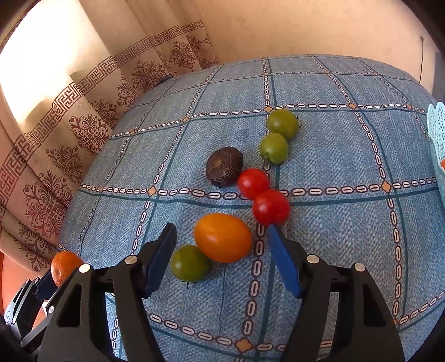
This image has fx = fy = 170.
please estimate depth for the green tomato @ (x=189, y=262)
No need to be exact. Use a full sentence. The depth of the green tomato @ (x=189, y=262) is 4 in.
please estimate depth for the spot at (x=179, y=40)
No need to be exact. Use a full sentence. The depth of the spot at (x=179, y=40) is 20 in.
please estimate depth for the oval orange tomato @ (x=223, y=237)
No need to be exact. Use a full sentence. The depth of the oval orange tomato @ (x=223, y=237) is 4 in.
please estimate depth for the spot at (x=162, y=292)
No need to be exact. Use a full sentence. The depth of the spot at (x=162, y=292) is 5 in.
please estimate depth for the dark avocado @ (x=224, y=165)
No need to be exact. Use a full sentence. The depth of the dark avocado @ (x=224, y=165) is 6 in.
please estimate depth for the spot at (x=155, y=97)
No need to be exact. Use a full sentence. The depth of the spot at (x=155, y=97) is 15 in.
